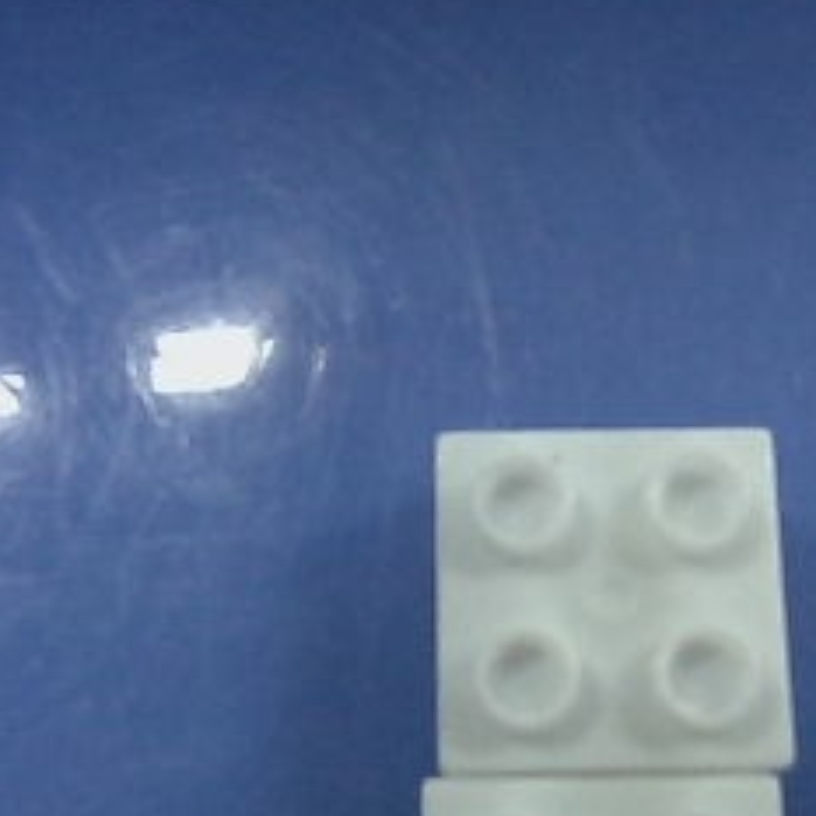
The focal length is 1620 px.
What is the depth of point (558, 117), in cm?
18.4
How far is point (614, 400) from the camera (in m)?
0.174
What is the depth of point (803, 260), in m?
0.179
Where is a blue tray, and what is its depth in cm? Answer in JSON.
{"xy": [155, 85], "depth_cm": 18.5}
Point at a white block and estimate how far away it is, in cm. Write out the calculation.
Position in the image: (614, 621)
Edge pixels: (437, 604), (784, 599)
Size in the image = sqrt((784 - 437)^2 + (604 - 599)^2) = 347 px
True size: about 3.1 cm
Distance from the camera = focal length * true size / size in the image = 1620 * 3.1 / 347 = 14.5 cm
